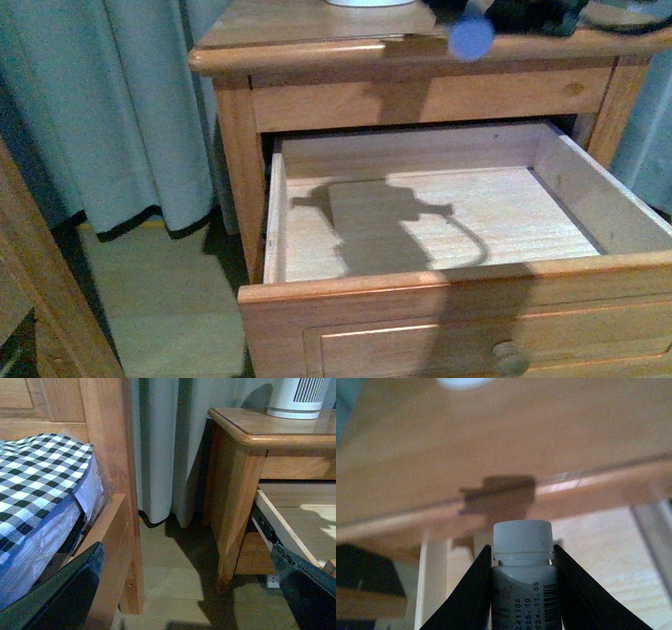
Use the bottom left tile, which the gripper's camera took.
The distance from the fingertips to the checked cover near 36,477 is 21.9 cm.
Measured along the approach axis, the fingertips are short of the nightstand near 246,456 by 31.1 cm.
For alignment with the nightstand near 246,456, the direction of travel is right.
